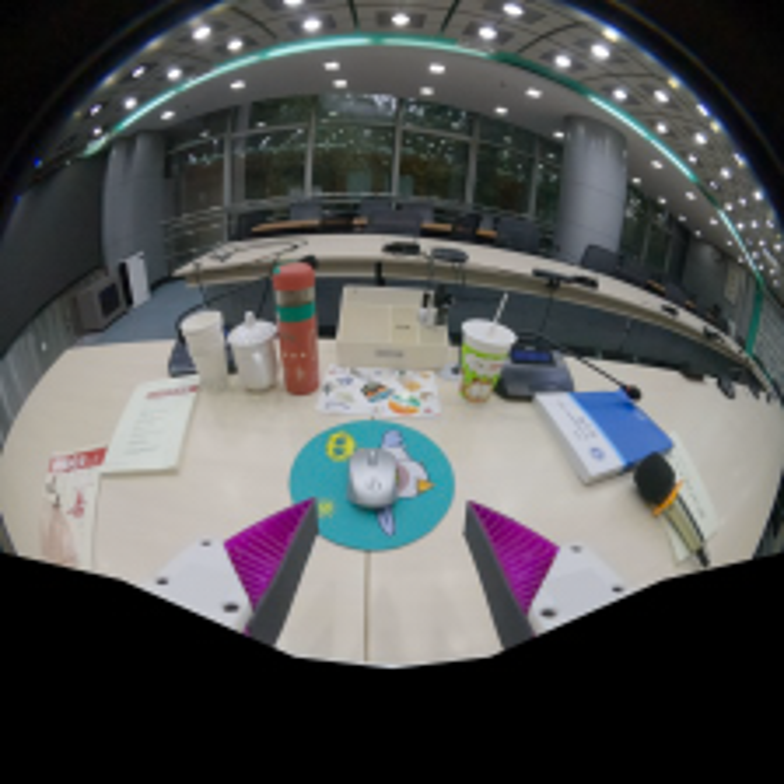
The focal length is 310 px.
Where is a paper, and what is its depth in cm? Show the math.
Position in the image: (386, 393)
Opposite edges: (320, 389), (435, 396)
Apparent size = √((435 − 320)² + (396 − 389)²) = 115 px
Real size ≈ 21.1 cm
Distance = focal length × real size / apparent size = 310 × 21.1 / 115 = 56.9 cm
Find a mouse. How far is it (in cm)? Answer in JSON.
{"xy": [372, 470], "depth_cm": 36.5}
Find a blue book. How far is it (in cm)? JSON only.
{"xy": [603, 435], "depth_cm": 44.8}
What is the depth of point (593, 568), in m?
0.076
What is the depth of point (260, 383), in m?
0.512
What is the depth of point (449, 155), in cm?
388.7
